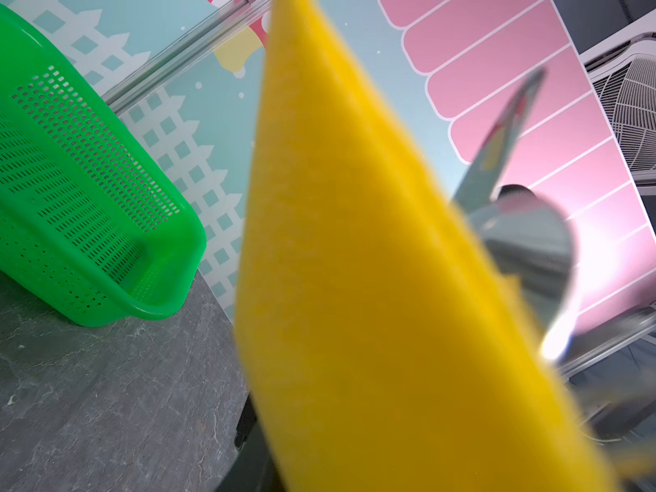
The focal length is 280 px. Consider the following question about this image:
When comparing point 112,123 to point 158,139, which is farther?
point 158,139

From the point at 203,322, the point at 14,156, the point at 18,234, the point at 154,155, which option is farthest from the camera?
the point at 154,155

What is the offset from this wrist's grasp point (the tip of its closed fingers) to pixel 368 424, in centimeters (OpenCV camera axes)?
(0.9, -1.7, -4.4)

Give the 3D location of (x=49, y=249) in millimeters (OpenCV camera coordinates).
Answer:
(-263, 3, 257)

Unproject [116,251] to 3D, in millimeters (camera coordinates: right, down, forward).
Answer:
(-327, 7, 422)

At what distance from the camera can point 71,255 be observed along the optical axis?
25.2 cm

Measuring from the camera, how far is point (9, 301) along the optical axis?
277 millimetres

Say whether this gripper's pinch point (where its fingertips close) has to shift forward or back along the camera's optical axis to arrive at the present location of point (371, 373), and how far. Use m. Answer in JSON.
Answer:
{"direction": "back", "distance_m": 0.044}

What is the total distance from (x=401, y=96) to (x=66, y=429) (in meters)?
0.715

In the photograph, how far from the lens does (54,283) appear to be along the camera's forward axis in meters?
0.283

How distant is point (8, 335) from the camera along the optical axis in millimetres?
264

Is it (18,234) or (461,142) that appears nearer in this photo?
(18,234)

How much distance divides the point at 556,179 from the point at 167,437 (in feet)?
2.771

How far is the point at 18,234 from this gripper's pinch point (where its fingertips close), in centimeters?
32.8

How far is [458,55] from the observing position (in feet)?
1.924

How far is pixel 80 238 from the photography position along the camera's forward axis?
0.376 m

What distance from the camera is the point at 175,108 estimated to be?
617 mm

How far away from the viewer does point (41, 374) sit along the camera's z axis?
0.272 meters

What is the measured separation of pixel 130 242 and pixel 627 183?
1.014m

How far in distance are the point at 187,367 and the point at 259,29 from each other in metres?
0.651

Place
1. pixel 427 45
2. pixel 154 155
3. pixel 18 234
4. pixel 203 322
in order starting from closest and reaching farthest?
1. pixel 18 234
2. pixel 203 322
3. pixel 427 45
4. pixel 154 155

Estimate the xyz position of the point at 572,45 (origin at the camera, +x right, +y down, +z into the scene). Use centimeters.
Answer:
(52.3, -40.1, 57.5)

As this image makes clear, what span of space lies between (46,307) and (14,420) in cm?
10.8

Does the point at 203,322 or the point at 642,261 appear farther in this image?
the point at 642,261

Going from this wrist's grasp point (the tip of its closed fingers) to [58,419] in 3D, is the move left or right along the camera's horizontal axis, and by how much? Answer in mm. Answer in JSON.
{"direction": "left", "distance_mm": 259}

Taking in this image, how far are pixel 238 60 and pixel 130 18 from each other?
19.7 centimetres

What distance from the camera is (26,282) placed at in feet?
0.925
